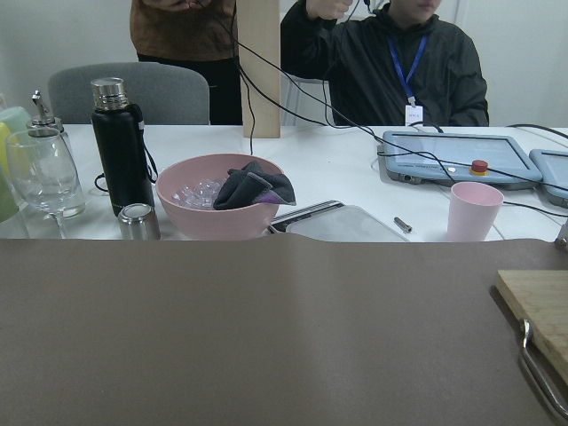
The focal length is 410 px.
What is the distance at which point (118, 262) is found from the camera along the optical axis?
44.5 cm

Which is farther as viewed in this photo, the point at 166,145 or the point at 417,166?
the point at 166,145

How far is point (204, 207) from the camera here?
61.7 centimetres

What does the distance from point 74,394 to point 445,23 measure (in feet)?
4.838

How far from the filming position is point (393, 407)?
0.995 feet

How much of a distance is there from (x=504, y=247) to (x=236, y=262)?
0.994 feet

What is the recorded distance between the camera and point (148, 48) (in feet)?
4.179

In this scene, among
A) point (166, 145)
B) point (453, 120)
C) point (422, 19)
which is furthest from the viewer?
point (453, 120)

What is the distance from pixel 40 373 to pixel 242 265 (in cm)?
20.2

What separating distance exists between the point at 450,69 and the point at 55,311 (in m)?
1.326

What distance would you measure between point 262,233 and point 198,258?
7.95 inches

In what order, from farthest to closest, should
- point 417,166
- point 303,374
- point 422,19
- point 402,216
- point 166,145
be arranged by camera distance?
point 422,19 → point 166,145 → point 417,166 → point 402,216 → point 303,374

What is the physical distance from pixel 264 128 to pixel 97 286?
2.291ft

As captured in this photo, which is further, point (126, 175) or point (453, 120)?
point (453, 120)

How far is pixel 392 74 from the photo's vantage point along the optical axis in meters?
1.297

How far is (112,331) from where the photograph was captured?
0.363 metres

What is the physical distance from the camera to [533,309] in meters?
0.366

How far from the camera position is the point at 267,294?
40.6 centimetres

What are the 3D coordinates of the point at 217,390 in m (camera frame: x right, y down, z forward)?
(-0.051, 0.134, 0.314)

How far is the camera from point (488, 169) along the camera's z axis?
0.815 metres

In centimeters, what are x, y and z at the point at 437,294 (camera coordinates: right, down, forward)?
(15.1, 7.8, 40.7)

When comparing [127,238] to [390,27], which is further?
[390,27]

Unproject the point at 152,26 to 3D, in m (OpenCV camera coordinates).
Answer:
(-0.398, -0.570, 1.241)
